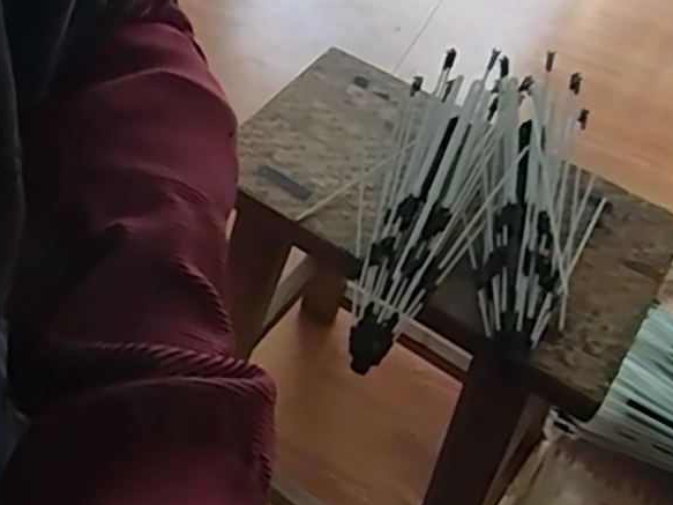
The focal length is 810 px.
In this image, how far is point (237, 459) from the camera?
0.220 metres

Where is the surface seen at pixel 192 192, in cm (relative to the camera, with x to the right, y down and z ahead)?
(-4.7, -2.0, 26.2)

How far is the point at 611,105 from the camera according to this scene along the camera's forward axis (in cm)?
169.7

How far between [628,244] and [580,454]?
1.718 ft

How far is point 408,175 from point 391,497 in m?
0.534

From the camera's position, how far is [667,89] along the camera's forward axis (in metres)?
1.729

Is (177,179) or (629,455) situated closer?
(177,179)

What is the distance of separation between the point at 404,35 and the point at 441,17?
9.1 cm

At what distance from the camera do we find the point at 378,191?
2.316ft

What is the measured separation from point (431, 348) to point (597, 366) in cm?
50.2

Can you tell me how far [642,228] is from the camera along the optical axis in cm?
73.4

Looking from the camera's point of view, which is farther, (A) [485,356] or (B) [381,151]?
(B) [381,151]

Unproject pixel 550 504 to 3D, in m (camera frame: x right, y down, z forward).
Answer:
(0.274, 0.324, 1.102)

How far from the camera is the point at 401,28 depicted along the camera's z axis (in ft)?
6.008

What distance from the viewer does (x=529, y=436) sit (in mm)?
1122

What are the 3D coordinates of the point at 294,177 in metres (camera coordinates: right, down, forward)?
(-0.037, -0.067, 0.714)

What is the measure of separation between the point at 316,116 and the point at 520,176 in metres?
0.200

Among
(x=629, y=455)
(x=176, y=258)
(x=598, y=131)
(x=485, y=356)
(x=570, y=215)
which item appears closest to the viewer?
(x=176, y=258)

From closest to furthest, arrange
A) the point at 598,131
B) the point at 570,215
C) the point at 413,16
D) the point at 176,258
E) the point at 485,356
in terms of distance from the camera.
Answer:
the point at 176,258
the point at 485,356
the point at 570,215
the point at 598,131
the point at 413,16

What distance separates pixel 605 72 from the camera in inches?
67.09

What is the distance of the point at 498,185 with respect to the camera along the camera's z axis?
0.689m

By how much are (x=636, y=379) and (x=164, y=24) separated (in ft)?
3.226

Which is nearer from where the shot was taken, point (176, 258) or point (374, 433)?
point (176, 258)
